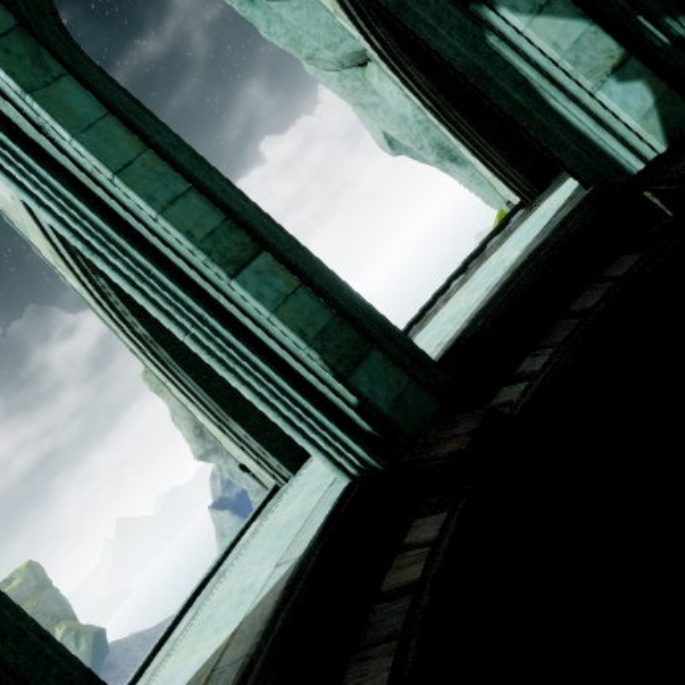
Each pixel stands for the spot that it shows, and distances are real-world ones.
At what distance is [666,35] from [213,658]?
6.18 m

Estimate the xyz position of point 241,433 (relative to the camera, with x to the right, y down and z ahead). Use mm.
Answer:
(-1484, 1339, 7199)

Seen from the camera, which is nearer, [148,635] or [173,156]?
[173,156]

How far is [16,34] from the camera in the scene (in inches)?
152

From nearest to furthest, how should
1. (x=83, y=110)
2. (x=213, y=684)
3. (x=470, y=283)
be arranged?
(x=213, y=684)
(x=83, y=110)
(x=470, y=283)

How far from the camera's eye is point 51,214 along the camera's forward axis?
13.3 feet

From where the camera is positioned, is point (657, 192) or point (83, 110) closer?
point (83, 110)

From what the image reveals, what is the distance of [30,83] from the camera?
384 centimetres

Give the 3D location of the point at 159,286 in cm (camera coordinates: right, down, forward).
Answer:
(-154, -46, 413)

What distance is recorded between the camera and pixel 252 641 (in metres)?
3.43

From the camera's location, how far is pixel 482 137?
7.74m

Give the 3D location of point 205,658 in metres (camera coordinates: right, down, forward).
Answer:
(-1.16, 2.65, 4.05)

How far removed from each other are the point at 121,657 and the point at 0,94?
69.1 metres

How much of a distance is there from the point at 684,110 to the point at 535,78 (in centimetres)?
116

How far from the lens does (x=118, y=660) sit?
5547 cm

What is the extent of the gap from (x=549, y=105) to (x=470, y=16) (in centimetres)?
102

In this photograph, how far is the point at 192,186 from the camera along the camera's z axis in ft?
13.4

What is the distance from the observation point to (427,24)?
474 centimetres

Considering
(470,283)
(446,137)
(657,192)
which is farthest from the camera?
(446,137)

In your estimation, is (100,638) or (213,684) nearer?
(213,684)

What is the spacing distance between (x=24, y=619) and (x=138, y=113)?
157 inches

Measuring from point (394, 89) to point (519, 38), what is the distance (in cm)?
443

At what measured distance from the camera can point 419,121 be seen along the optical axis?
28.7ft
